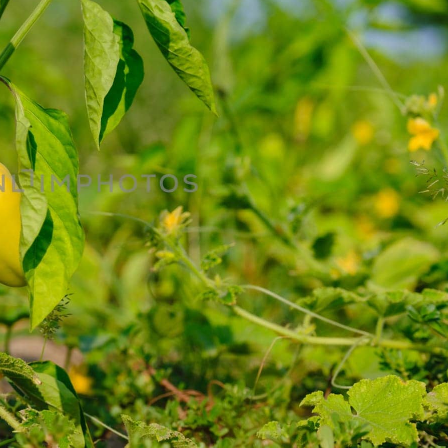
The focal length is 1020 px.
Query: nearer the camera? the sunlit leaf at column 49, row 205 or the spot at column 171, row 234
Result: the sunlit leaf at column 49, row 205
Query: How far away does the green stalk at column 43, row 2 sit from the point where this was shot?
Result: 0.715 meters
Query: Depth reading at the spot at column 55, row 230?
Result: 0.669 meters
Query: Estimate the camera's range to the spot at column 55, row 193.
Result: 0.672 meters
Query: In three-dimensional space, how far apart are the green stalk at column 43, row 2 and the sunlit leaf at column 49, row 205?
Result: 0.148 meters
